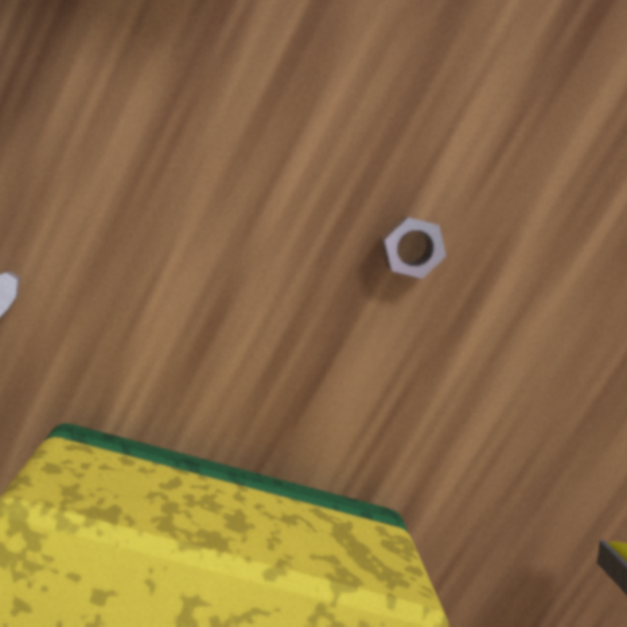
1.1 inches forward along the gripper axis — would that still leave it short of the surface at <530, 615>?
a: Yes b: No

b

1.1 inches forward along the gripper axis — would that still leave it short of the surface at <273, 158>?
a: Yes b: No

b

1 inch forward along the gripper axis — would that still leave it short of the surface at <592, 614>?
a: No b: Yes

a

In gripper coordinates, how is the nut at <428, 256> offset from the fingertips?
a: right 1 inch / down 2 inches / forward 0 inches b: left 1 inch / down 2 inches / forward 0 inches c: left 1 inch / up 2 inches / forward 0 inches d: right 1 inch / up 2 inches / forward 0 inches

d

